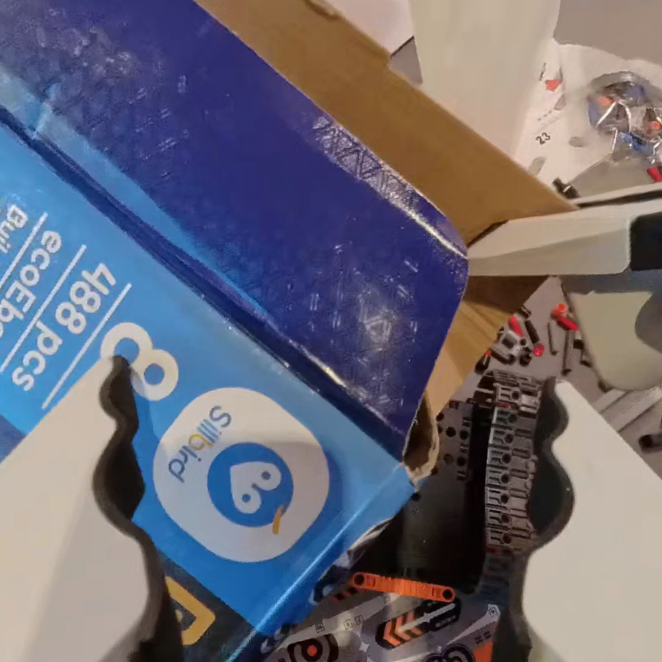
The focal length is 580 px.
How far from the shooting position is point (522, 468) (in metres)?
0.31

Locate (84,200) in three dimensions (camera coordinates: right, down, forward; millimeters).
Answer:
(-56, -28, 140)

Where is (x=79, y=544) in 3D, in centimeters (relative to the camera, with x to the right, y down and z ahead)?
(-3.6, 3.1, 7.9)

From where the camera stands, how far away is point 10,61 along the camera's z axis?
145mm

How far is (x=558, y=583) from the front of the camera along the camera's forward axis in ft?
0.23

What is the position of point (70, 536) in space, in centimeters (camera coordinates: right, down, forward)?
(-3.8, 3.0, 8.1)

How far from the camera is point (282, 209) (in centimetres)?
13.6

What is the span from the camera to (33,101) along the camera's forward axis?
143 mm

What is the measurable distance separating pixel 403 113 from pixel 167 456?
124mm

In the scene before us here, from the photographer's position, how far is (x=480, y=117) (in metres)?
0.32

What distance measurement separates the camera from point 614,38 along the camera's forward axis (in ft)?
1.71

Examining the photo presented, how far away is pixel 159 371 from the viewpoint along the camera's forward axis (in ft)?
0.45

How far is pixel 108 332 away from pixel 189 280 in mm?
23

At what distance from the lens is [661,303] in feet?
0.56
